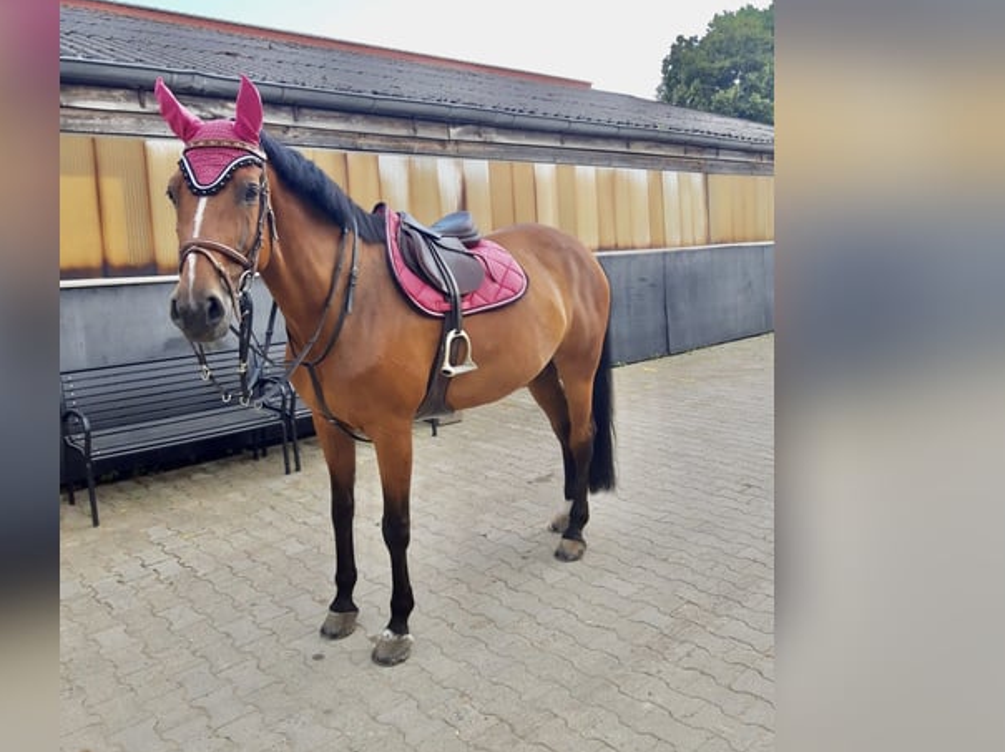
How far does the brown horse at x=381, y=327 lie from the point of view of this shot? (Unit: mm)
I'd say 3233 millimeters.
